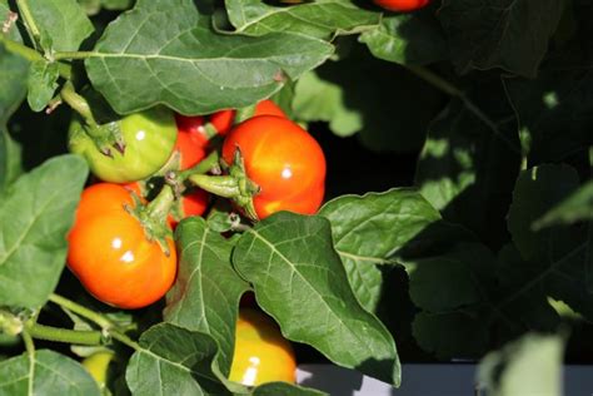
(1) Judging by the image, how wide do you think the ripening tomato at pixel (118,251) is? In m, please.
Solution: About 0.053 meters.
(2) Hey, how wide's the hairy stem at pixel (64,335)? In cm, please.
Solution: About 0.5 centimeters.
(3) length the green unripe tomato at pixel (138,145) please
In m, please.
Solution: About 0.044 meters.
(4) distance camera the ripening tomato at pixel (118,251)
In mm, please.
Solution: About 662 millimeters.
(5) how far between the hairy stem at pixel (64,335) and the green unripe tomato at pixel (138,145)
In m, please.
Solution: About 0.086 meters.
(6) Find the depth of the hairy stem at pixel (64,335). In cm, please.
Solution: About 68.1 centimeters.
